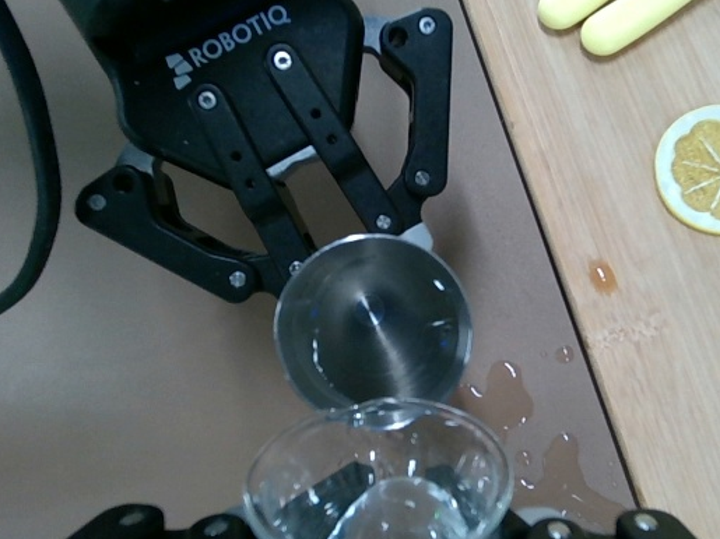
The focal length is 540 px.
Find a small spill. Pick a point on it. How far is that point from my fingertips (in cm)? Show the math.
Where the fingertips would meet: pixel (405, 478), depth ≈ 16.4 cm
Small spill: pixel (603, 279), depth ≈ 24.3 cm
Forward = object depth - fingertip depth = 24.3 - 16.4 = 7.9 cm
Right of the fingertips ≈ 8.4 cm
Down from the fingertips ≈ -6.1 cm
Distance = √(forward² + right² + down²) = √(7.9² + 8.4² + (-6.1)²) = 13.0 cm
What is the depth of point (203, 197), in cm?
31.3
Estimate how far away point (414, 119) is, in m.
0.173
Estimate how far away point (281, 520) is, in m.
0.113
